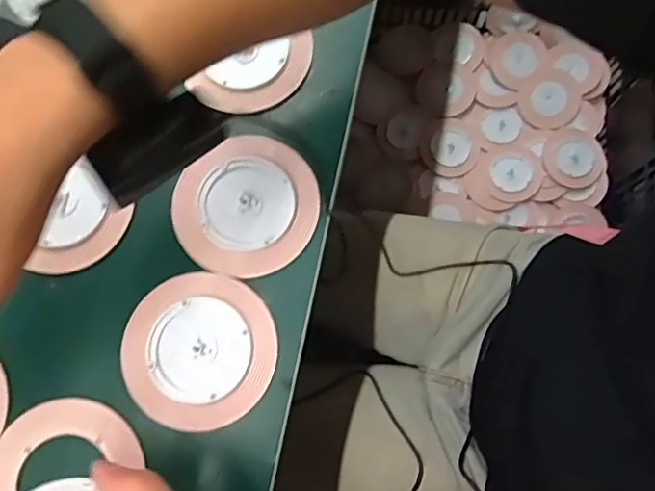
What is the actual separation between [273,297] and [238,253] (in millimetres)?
39

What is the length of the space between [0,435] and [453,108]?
0.84 meters

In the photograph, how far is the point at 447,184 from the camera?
3.187 ft

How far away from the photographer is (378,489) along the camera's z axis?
55.2 centimetres

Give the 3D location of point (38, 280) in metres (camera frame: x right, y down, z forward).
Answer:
(-0.199, 0.024, 0.394)

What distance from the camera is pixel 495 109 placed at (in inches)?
38.96

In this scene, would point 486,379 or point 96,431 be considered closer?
point 96,431

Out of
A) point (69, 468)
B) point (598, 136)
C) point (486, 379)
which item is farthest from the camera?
point (598, 136)

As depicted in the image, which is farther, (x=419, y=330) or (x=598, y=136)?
(x=598, y=136)

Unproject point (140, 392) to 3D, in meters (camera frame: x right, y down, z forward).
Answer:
(-0.123, 0.096, 0.376)

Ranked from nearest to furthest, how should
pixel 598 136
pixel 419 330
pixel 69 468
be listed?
pixel 69 468
pixel 419 330
pixel 598 136

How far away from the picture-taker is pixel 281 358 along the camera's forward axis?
387 mm

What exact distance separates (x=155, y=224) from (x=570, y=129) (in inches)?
31.26

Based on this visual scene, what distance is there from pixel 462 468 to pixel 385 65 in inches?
29.37

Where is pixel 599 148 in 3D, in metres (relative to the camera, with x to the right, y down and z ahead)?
(0.457, -0.163, 0.963)

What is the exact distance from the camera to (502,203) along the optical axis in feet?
3.14

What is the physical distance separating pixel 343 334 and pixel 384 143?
44.2cm

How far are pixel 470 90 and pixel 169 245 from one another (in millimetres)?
738

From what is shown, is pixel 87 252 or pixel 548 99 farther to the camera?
pixel 548 99

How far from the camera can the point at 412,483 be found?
0.54m

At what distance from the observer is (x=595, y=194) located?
0.95 meters

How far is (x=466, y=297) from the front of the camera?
55.9 cm

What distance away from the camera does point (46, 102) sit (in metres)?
0.23
